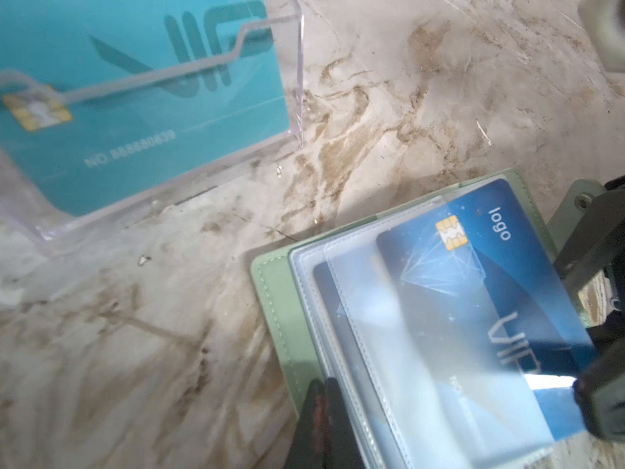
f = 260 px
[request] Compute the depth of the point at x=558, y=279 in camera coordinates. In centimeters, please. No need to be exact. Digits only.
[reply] 9
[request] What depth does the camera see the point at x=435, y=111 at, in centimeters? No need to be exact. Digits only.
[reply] 17
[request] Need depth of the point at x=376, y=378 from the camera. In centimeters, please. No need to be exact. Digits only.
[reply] 9
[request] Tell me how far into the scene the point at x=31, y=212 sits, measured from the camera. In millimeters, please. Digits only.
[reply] 86
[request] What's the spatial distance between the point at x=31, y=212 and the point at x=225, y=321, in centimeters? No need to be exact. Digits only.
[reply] 7
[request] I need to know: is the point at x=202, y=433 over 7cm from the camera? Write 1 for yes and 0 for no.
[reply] 1
